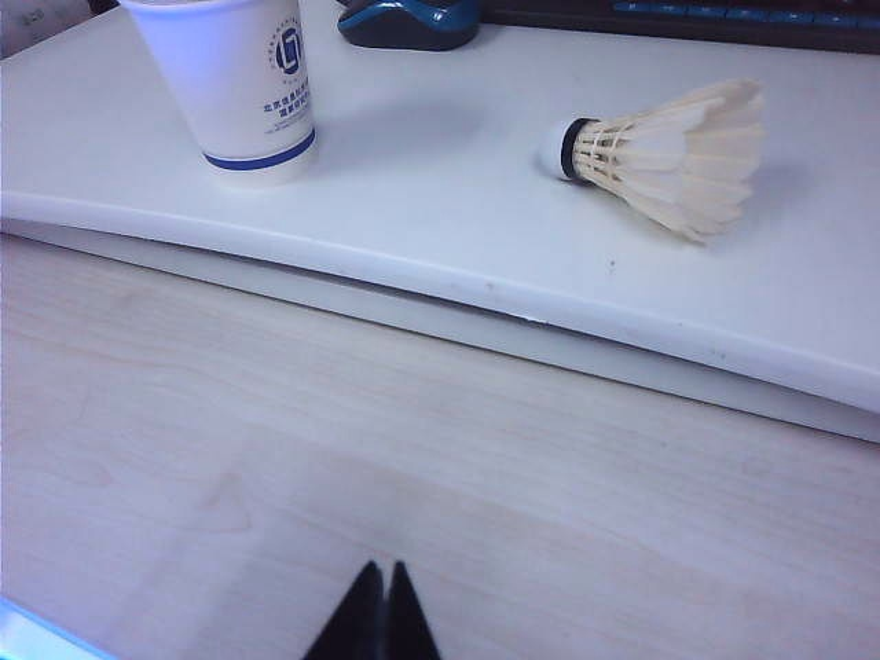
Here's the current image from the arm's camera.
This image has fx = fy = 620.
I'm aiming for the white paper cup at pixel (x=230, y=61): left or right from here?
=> Left.
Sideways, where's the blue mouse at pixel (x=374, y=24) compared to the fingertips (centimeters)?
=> 4.7 centimeters left.
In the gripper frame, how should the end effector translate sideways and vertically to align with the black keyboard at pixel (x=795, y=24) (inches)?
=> 7.8 inches right, 1.7 inches up.
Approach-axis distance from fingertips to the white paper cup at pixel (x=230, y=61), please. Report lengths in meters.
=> About 0.209 meters.
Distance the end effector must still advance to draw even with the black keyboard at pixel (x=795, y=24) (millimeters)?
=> About 334 millimeters.
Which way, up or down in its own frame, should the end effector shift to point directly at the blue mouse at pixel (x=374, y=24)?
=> Up.
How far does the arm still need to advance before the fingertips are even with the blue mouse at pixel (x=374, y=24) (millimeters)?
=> About 390 millimeters.
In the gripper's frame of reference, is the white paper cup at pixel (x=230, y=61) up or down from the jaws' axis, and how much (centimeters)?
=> 4.1 centimeters up.
